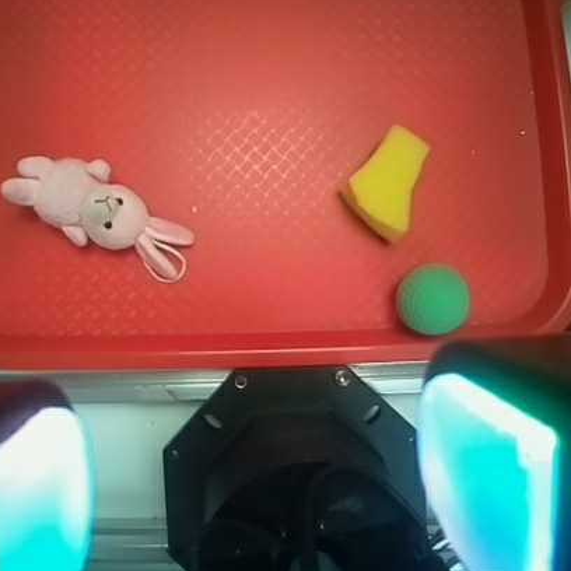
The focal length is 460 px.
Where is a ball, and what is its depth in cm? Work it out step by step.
Position in the image: (433, 298)
Edges: (398, 300), (469, 300)
Apparent span = 469 - 398 = 71 px
Actual span: about 4.0 cm
Distance from the camera = focal length * actual span / apparent span = 460 * 4.0 / 71 = 25.9 cm
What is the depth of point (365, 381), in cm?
26.8
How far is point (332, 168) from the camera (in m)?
0.292
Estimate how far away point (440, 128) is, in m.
0.296
